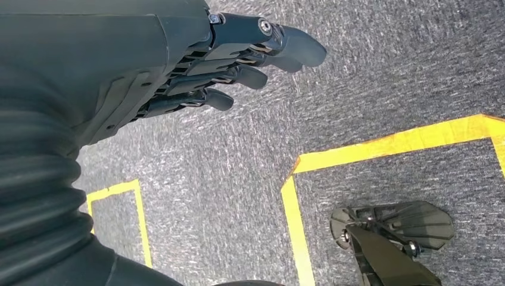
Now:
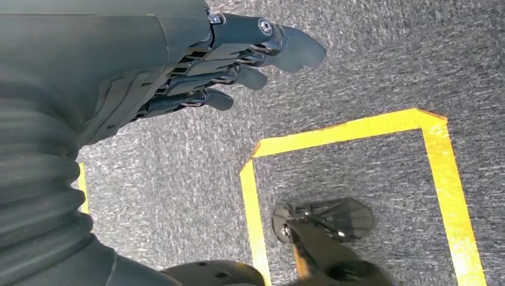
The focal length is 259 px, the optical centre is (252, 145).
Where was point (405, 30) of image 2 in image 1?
[462, 22]
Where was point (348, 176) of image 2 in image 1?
[400, 193]
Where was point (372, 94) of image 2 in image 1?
[424, 100]
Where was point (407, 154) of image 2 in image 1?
[472, 169]
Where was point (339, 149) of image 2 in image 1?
[387, 164]
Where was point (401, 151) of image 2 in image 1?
[464, 165]
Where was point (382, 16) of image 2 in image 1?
[431, 10]
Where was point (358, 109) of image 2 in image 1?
[408, 119]
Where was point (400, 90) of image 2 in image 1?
[459, 94]
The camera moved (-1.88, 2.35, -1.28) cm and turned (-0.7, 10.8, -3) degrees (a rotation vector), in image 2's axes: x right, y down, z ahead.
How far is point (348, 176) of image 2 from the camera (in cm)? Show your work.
Same point in image 1: (400, 193)
Lens distortion: small
Corrected for the turn = (400, 193) rotated by (0.7, -10.8, 3) degrees = (338, 192)
Shift in y = 192 - 176 = 16 px
Pixels from centre = 192 - 145 = 47 px
Depth = (focal length * move down - pixels from centre * move ahead) / shift = (259 * 2.35 - 47 * (-1.28)) / 16 = (608.65 - (-60.16)) / 16 = 668.81 / 16 = 41.8 cm
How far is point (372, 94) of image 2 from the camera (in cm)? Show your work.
Same point in image 1: (424, 100)
Lens distortion: small
Corrected for the turn = (424, 100) rotated by (0.7, -10.8, 3) degrees = (363, 108)
Shift in y = 108 - 94 = 14 px
Pixels from centre = 108 - 145 = -37 px
Depth = (focal length * move down - pixels from centre * move ahead) / shift = (259 * 2.35 - (-37) * (-1.28)) / 14 = (608.65 - 47.36) / 14 = 561.29 / 14 = 40.1 cm
